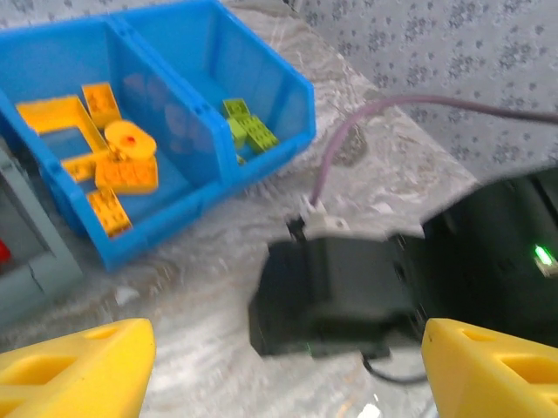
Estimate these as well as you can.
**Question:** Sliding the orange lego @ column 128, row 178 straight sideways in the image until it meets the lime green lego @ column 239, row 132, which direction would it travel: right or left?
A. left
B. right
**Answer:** B. right

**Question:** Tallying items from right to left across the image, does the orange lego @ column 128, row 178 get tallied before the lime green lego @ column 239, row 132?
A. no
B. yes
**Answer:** A. no

